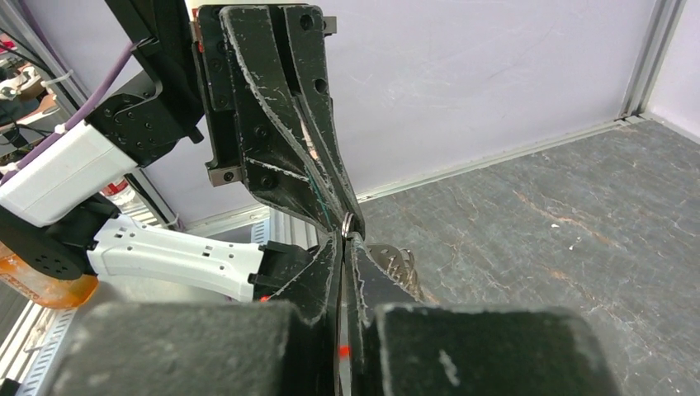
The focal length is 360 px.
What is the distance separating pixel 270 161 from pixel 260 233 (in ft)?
1.72

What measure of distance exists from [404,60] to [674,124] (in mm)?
541

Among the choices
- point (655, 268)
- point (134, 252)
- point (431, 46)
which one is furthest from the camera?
point (431, 46)

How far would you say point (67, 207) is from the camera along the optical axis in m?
0.36

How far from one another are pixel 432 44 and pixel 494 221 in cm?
32.3

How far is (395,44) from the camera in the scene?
60.8 cm

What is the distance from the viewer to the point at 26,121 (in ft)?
1.76

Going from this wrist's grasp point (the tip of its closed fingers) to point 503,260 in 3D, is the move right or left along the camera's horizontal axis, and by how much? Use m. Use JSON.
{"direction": "right", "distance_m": 0.237}

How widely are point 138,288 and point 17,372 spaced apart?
0.669ft

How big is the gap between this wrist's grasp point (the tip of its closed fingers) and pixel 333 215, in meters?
0.02

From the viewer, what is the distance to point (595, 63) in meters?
0.69

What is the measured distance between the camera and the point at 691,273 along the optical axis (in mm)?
465

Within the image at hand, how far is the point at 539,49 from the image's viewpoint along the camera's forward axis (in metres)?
0.66

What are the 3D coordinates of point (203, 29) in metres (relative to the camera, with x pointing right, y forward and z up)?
(-0.068, 0.167, 0.080)

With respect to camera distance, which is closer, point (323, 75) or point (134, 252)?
point (323, 75)

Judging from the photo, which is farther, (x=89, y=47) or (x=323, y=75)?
(x=89, y=47)

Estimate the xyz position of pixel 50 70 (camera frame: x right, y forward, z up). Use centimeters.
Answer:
(-43.6, 51.9, 18.9)

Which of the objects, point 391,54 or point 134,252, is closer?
point 134,252

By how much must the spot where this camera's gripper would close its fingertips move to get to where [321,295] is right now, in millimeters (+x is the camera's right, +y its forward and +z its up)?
(-5, -68, -5)

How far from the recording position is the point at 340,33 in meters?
0.58

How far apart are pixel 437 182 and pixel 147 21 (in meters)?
0.57

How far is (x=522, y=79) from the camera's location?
0.69m

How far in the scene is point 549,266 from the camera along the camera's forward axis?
0.52 metres

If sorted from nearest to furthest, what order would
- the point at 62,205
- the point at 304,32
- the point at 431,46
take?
the point at 304,32 → the point at 62,205 → the point at 431,46

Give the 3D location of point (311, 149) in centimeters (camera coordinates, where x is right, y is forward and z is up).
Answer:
(-1.7, 16.8, 2.3)

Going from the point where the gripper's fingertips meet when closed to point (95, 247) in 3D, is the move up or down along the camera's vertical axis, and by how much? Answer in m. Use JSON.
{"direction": "down", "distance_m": 0.039}

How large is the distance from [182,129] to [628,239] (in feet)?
1.98
